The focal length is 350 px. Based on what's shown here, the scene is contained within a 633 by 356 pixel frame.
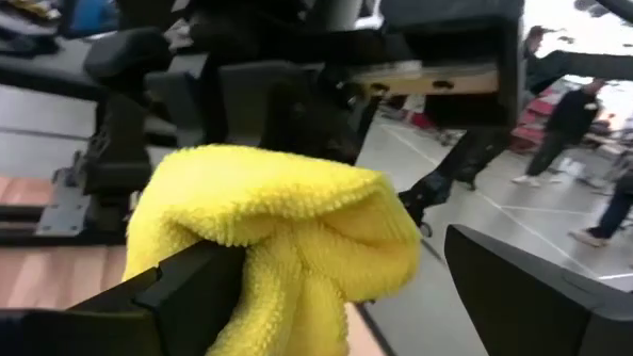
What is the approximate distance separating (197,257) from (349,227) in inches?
1.48

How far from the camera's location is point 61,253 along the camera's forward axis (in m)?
0.46

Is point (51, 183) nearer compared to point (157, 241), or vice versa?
point (157, 241)

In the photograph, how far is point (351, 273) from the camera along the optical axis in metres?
0.09

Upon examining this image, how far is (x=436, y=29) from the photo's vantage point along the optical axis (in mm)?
91

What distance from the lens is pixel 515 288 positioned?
0.07m

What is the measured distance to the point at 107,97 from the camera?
2.200ft

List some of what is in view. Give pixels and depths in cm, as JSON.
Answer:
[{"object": "table", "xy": [52, 278], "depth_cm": 42.7}]

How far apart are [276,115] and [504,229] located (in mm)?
3599

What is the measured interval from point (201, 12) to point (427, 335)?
196.1cm

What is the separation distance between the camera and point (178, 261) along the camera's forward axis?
0.08 meters

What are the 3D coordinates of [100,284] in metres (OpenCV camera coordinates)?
(-0.280, 0.138, 0.444)

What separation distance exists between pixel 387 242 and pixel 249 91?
0.227ft

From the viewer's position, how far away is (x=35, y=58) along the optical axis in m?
0.66

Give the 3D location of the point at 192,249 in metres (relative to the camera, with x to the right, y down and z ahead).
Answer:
(-0.030, 0.018, 0.084)

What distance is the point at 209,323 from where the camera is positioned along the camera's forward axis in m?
0.08

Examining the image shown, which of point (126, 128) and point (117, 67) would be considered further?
point (126, 128)

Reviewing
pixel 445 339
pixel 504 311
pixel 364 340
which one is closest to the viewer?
pixel 504 311
